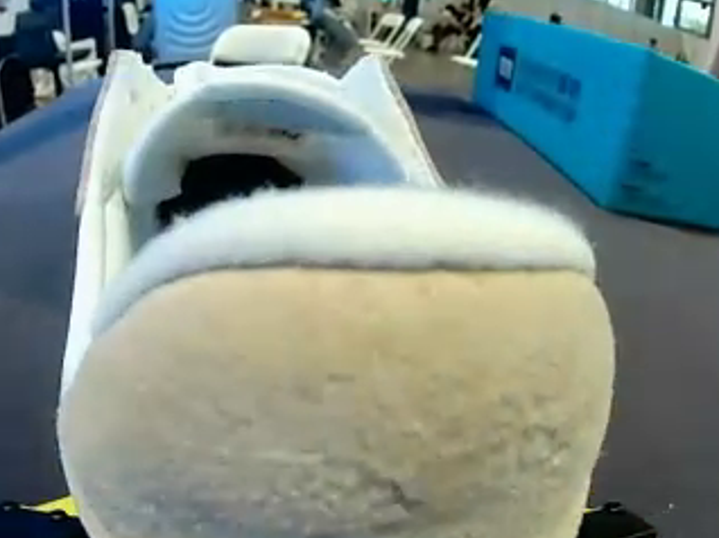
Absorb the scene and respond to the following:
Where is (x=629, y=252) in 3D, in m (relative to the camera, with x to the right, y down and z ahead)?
(0.193, -0.015, 0.300)

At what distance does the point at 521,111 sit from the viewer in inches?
19.97

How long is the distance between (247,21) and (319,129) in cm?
366.7

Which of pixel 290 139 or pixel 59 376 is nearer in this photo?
pixel 290 139

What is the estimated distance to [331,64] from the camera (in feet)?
11.90

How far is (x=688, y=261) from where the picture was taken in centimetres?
30.5

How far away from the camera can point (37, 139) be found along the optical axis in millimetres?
422

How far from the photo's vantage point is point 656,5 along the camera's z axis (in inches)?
198.03

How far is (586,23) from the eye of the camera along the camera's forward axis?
5522 millimetres

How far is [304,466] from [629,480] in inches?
6.26

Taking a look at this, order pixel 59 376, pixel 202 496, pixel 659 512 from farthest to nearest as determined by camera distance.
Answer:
1. pixel 59 376
2. pixel 659 512
3. pixel 202 496

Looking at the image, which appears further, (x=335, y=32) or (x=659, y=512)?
(x=335, y=32)

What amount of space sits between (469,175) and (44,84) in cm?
399.1

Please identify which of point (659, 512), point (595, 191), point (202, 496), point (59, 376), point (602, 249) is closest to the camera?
point (202, 496)

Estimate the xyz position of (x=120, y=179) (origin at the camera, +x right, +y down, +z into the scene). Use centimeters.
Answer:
(-5.2, -2.1, 9.4)

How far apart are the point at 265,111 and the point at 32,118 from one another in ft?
2.02

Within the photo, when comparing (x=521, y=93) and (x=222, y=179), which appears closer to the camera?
(x=222, y=179)

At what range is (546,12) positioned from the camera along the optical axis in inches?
220.07

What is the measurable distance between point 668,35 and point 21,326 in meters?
7.49

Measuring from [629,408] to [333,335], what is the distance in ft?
0.61

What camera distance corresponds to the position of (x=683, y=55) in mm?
5059

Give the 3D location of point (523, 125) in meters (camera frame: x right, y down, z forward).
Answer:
(0.187, -0.164, 0.501)

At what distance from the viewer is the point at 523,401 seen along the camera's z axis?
0.146ft
